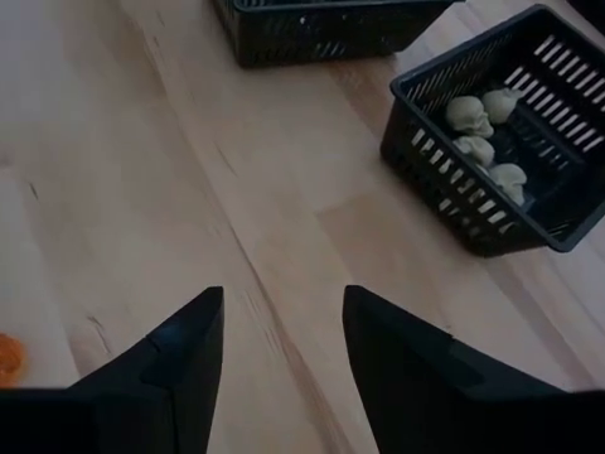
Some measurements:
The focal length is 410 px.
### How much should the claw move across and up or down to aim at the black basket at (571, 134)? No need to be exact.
right 8 inches and up 1 inch

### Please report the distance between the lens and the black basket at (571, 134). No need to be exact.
11 inches

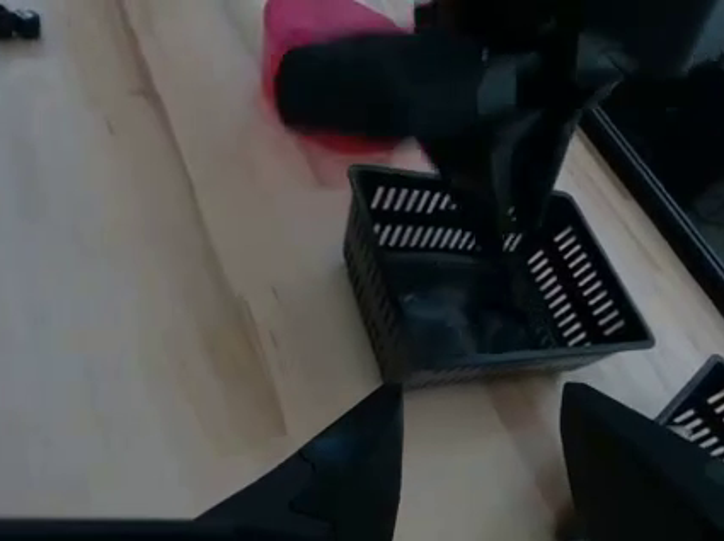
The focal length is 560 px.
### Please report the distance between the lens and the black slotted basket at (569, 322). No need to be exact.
13 inches

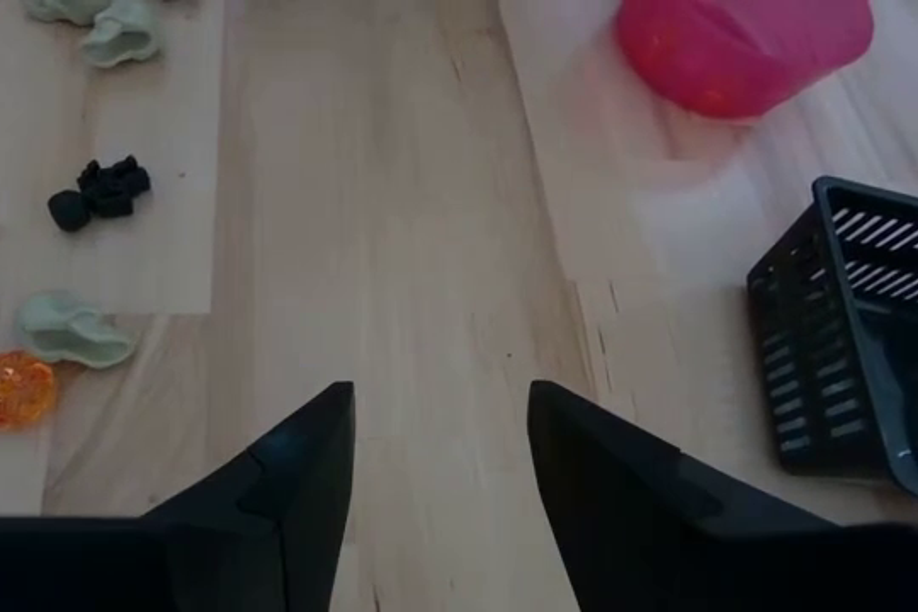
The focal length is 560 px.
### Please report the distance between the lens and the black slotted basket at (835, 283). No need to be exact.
7 inches

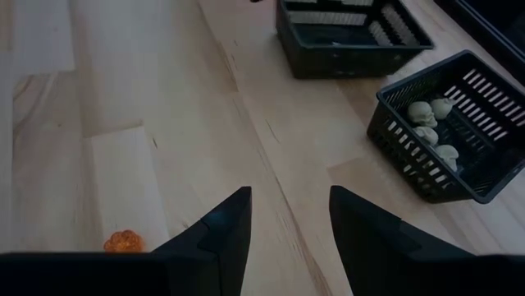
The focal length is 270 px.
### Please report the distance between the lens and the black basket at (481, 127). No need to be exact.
11 inches

